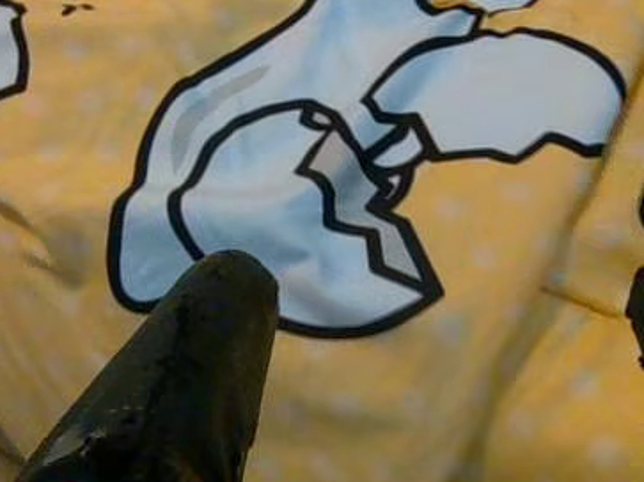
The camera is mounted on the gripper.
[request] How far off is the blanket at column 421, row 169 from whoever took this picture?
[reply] Looks like 29.8 cm.
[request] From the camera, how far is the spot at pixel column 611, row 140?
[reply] Its depth is about 28.3 cm.
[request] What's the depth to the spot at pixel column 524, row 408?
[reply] 25.5 cm.
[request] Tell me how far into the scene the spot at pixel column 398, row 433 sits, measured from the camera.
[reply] The spot at pixel column 398, row 433 sits about 26.5 cm away.
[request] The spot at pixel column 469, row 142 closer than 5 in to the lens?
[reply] no
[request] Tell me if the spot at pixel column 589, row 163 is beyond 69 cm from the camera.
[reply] no
